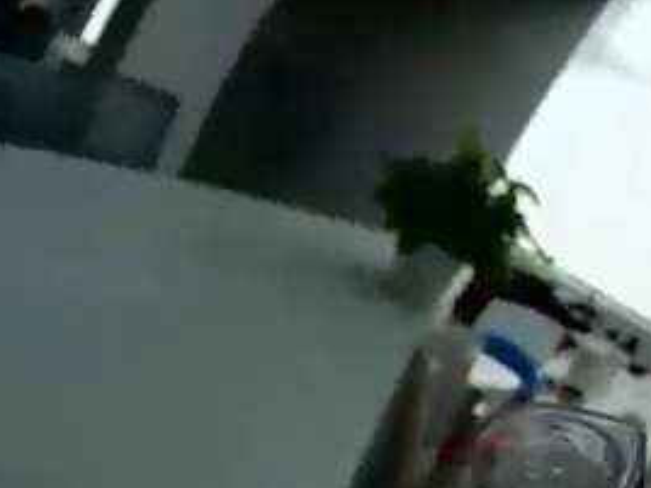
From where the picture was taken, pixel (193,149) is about 310.5 cm away.
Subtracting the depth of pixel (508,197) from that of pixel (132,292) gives -48.6 cm.
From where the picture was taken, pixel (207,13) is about 255.1 cm away.
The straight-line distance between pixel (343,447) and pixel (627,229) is 203.9 cm.
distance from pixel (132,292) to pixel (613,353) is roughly 106.1 cm
